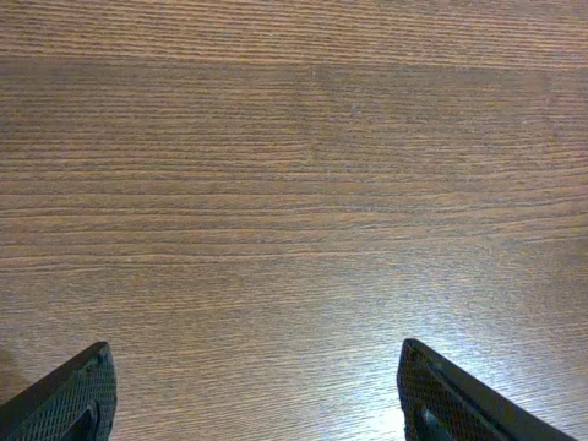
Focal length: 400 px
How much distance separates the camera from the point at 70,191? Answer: 0.185 metres
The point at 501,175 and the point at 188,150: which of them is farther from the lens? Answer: the point at 501,175
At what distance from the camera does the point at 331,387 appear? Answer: 0.221 metres
